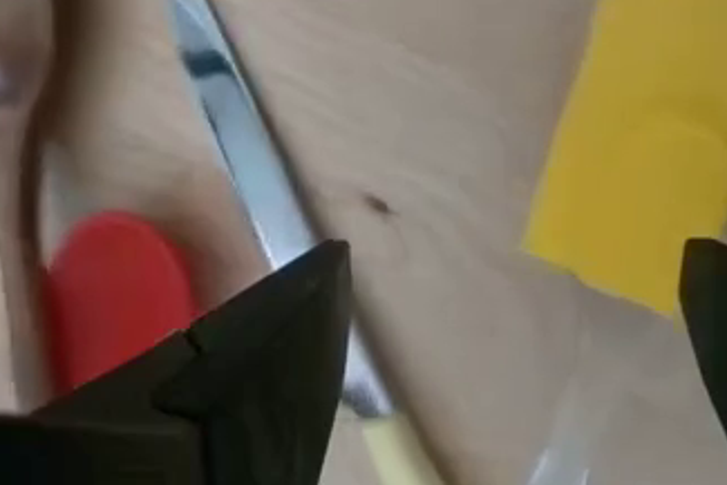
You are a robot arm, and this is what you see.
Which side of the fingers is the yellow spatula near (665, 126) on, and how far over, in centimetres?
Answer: 2.7 centimetres right
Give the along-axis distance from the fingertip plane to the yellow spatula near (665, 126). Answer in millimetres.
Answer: Around 19 millimetres
